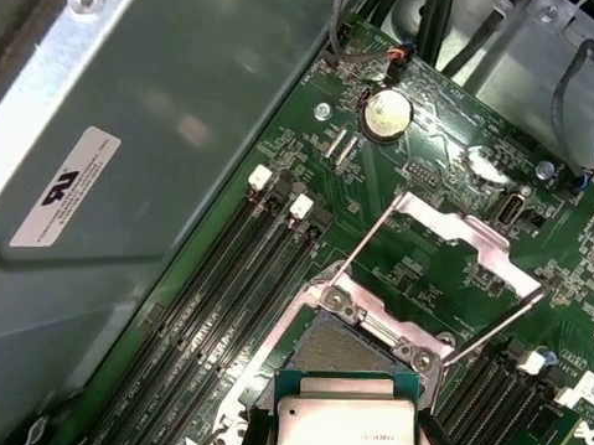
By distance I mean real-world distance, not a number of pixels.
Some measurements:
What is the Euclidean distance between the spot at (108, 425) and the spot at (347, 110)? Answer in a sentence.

My estimate is 6.9 in.

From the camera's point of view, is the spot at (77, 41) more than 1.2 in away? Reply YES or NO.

YES

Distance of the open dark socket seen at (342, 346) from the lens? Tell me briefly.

Depth: 8.3 in.

